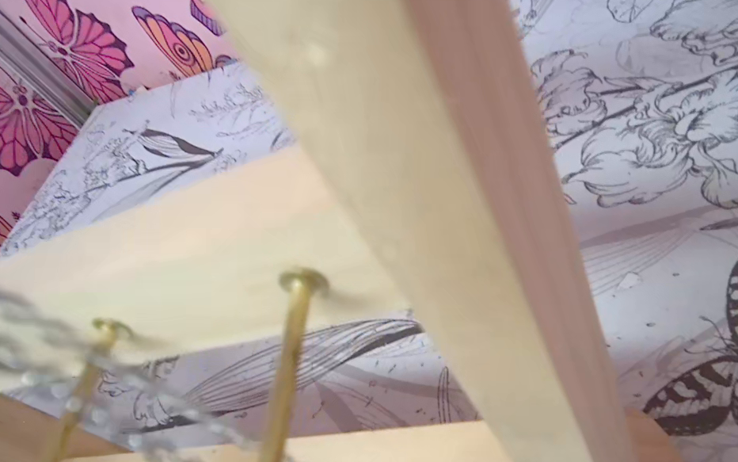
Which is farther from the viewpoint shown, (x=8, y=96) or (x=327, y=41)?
(x=8, y=96)

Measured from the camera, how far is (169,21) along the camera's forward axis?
659 mm

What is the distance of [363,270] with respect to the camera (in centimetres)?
6.5

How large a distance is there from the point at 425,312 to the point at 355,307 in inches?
0.51

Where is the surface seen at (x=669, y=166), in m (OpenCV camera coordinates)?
(0.148, -0.028, 0.260)

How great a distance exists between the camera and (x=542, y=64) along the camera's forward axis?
1.163ft

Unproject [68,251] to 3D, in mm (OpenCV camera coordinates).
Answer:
(-49, 4, 92)

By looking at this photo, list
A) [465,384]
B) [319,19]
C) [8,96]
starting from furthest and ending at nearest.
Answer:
1. [8,96]
2. [465,384]
3. [319,19]

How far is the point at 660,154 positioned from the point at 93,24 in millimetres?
679

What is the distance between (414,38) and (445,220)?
16 millimetres

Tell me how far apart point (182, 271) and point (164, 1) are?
2.101ft

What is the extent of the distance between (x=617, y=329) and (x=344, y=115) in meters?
0.217

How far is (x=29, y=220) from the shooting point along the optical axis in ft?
2.180

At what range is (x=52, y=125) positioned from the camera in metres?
0.816

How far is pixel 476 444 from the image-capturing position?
128mm

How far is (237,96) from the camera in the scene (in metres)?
0.564

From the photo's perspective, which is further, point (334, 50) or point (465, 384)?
point (465, 384)

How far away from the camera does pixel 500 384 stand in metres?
0.068

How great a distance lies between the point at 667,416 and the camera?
0.632 feet

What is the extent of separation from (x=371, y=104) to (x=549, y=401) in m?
0.047

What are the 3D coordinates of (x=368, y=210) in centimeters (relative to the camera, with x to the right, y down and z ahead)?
(0.0, -0.1, 5.1)

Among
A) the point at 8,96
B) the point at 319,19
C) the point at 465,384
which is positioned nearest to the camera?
the point at 319,19

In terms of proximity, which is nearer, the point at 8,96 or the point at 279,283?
the point at 279,283
